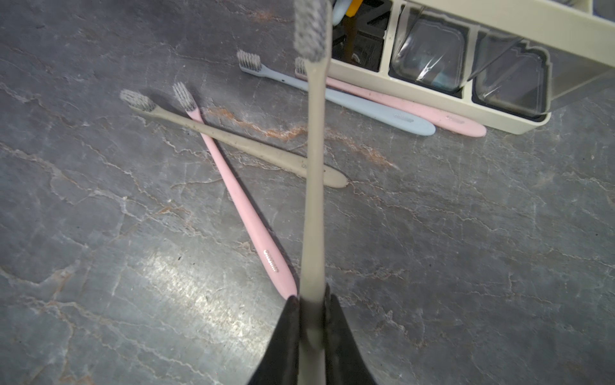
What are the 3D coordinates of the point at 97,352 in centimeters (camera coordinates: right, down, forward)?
(-15.0, 10.9, 15.3)

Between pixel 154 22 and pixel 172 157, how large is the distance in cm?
12.2

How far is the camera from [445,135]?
7.99 inches

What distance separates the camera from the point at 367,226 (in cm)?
18.3

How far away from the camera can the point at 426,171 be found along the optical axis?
0.20 meters

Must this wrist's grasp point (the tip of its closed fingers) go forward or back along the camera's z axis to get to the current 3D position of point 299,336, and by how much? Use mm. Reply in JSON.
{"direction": "back", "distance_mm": 19}

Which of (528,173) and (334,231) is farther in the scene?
(528,173)

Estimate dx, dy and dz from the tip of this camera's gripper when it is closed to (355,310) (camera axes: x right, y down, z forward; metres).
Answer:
(0.036, 0.041, 0.076)

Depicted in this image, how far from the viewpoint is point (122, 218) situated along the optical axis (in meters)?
0.17

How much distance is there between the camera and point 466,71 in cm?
19.3

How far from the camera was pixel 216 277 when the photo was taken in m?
0.17

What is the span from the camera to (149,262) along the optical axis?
16.4cm

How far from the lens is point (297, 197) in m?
0.18

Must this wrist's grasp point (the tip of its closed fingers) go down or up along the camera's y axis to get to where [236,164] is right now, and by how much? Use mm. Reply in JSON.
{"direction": "up", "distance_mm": 69}

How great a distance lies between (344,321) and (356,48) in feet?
0.66

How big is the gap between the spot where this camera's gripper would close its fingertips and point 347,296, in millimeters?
89

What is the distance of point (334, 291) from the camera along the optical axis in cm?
17.2

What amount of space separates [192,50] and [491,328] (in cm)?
34.2

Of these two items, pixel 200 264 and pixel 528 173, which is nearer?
pixel 200 264

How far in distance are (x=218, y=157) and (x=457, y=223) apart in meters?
0.21

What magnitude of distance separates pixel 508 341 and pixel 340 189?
0.595 ft

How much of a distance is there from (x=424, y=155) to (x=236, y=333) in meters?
0.21

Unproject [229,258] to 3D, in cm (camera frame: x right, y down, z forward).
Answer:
(-6.3, 5.2, 16.9)

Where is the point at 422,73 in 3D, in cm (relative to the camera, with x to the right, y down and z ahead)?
(10.0, -9.3, 19.0)
